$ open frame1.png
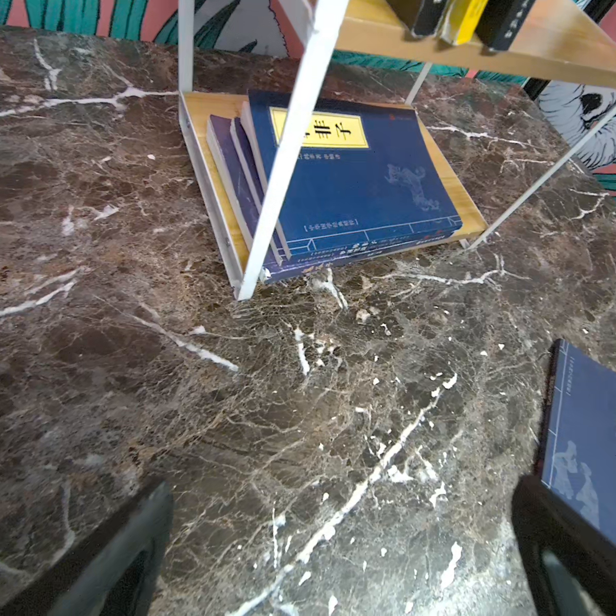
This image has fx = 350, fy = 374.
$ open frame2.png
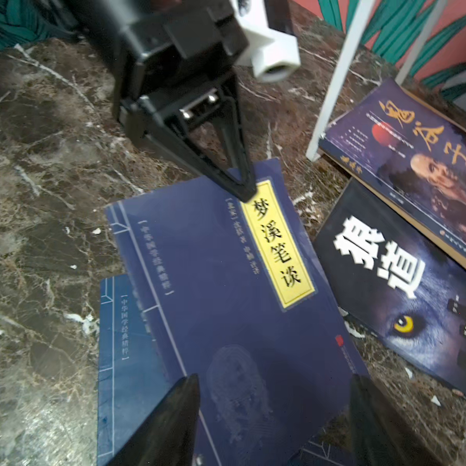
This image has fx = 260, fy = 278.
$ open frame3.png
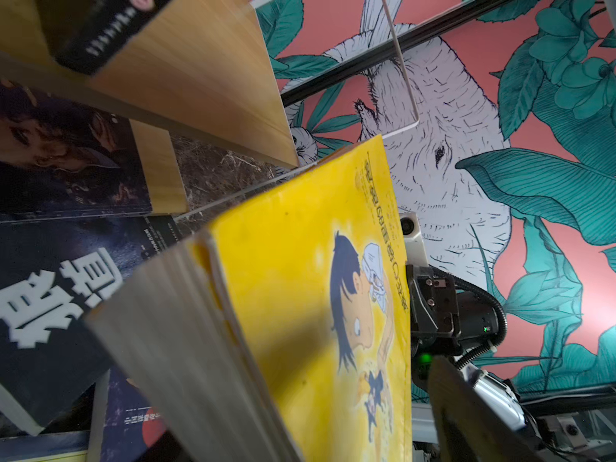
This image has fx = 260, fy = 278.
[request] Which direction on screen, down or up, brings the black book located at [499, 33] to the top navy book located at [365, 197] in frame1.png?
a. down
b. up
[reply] a
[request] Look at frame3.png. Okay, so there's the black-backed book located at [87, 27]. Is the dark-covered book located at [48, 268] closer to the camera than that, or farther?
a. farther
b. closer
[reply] a
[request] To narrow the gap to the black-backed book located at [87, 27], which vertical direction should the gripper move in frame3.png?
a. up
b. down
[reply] a
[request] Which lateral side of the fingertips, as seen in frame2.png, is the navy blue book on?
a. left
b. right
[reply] a
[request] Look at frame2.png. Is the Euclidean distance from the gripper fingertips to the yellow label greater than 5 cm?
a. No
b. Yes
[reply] b
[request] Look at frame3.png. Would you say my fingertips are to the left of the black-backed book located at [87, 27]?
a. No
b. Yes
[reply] a
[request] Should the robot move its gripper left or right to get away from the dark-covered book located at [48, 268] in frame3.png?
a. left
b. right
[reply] b
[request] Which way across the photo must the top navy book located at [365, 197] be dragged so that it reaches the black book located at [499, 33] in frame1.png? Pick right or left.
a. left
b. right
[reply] b
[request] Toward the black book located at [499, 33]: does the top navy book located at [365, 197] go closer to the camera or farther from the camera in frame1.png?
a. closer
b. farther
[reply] a
